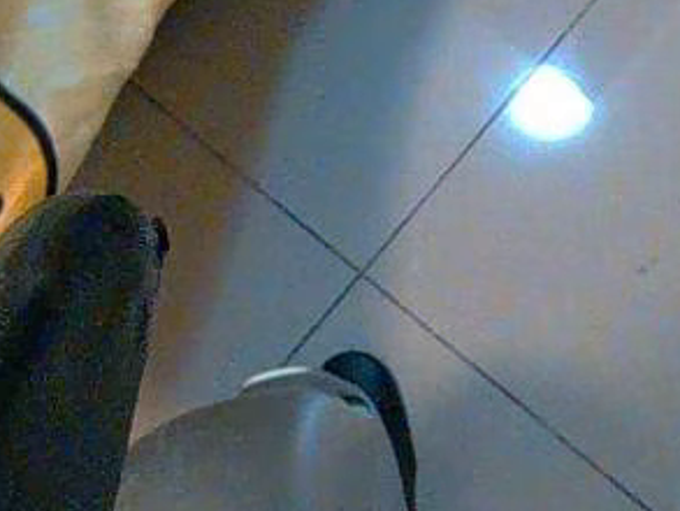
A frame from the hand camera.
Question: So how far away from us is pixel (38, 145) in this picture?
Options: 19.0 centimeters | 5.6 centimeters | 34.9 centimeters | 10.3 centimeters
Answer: 34.9 centimeters

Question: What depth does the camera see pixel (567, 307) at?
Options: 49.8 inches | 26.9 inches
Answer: 26.9 inches

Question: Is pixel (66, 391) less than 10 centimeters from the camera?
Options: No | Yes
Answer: Yes

